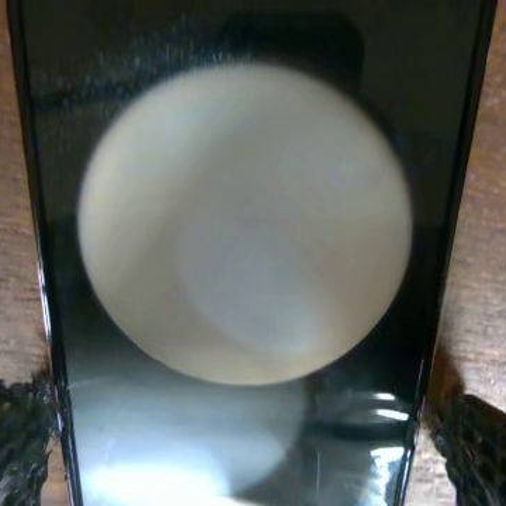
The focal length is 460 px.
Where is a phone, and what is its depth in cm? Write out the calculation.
Position in the image: (243, 253)
Opposite edges: (38, 253), (449, 253)
Size in the image = 449 − 38 = 411 px
True size ≈ 7.7 cm
Depth = focal length × true size / size in the image = 460 × 7.7 / 411 = 8.6 cm
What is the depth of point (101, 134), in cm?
7.8
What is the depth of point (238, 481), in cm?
10.1
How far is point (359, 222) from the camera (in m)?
0.082
